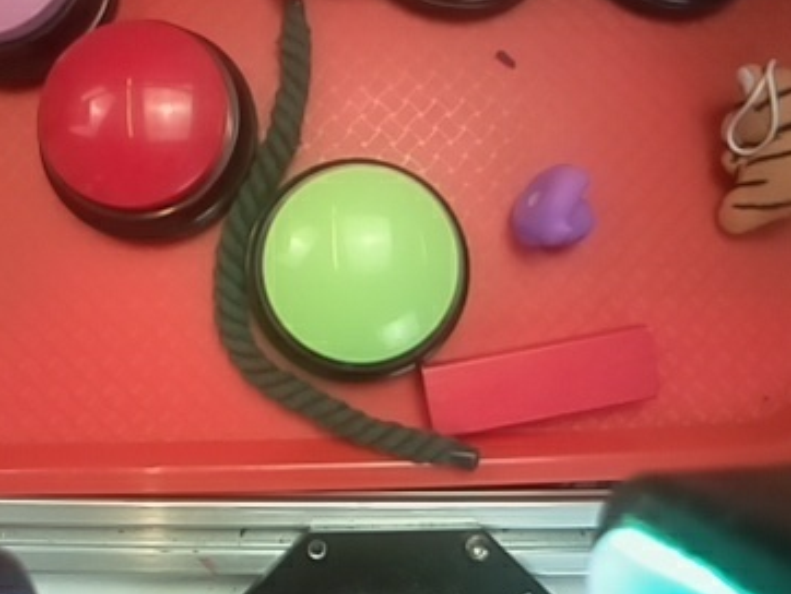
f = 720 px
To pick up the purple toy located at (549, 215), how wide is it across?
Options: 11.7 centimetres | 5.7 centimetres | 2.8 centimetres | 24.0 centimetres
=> 2.8 centimetres
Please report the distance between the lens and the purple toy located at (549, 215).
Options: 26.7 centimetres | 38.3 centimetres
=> 26.7 centimetres
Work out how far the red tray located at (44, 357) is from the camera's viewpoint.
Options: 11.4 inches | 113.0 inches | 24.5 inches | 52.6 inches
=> 11.4 inches
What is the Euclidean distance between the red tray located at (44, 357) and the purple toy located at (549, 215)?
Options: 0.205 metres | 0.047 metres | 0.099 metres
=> 0.205 metres
